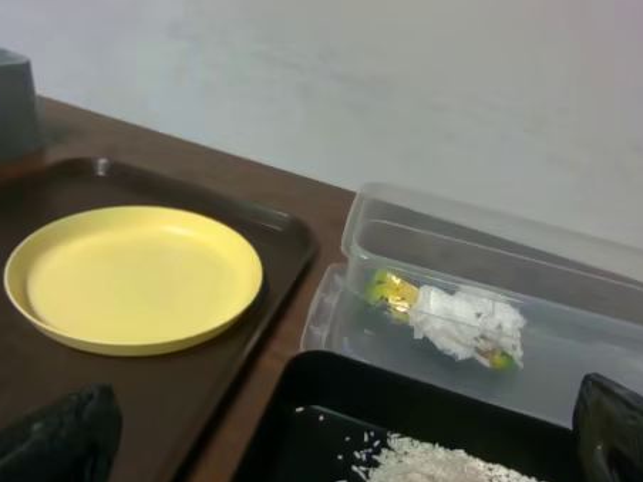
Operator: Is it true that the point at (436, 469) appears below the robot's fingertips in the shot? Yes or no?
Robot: Yes
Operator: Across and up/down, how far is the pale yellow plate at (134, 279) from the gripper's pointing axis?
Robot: Left: 165 mm and down: 105 mm
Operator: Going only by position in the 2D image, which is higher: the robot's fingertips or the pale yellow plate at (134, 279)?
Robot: The pale yellow plate at (134, 279)
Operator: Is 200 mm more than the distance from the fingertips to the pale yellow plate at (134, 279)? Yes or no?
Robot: No
